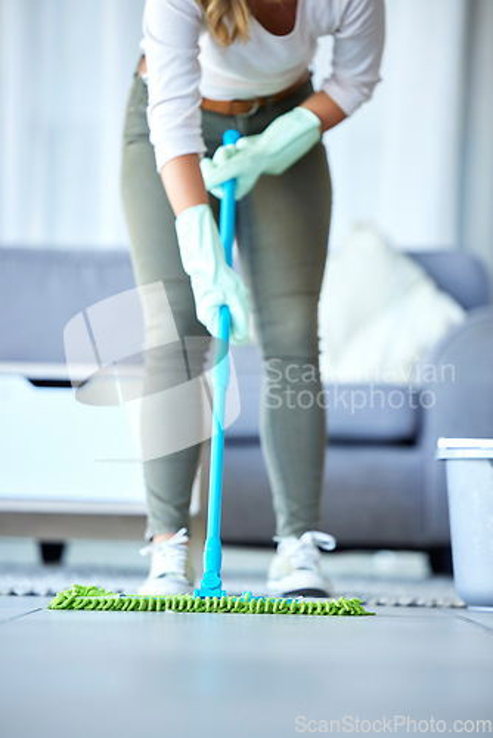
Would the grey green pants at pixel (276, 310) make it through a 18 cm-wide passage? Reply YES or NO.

NO

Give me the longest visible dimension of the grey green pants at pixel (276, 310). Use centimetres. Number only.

85.1

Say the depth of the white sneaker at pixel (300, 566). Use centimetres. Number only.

279.0

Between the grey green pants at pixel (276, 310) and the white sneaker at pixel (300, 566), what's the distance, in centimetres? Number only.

51.9

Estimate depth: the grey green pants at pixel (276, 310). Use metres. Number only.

2.909

